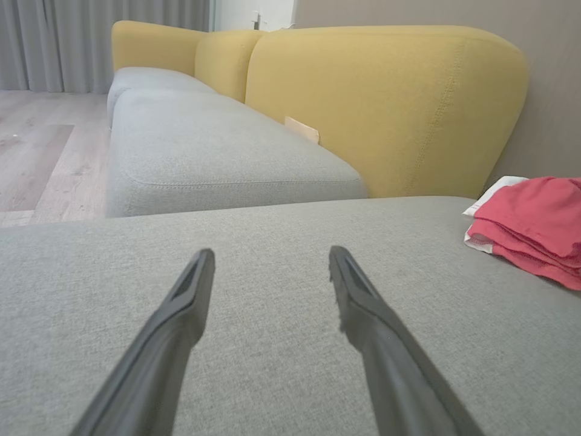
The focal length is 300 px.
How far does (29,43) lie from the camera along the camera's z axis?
2.54m

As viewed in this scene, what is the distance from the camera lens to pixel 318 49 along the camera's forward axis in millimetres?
977

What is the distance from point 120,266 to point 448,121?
0.67 metres

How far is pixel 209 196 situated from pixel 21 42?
349.3 cm

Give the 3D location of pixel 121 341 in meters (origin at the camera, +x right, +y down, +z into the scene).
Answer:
(-0.101, 0.074, 0.166)

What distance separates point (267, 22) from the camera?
6.447 ft

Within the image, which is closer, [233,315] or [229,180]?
[233,315]

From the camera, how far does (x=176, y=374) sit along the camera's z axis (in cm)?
6.7

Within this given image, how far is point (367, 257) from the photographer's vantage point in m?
0.30

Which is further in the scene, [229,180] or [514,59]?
[514,59]

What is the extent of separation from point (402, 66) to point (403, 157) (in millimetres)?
203

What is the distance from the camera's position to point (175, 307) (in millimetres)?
74

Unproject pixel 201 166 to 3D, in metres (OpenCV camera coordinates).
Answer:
(-0.170, -0.098, 0.554)

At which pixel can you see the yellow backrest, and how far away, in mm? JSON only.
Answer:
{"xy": [385, 103], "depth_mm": 733}

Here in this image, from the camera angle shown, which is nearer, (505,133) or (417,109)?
(417,109)

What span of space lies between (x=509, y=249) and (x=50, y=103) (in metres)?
3.13

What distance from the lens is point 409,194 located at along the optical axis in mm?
721

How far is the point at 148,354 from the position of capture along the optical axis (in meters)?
0.06
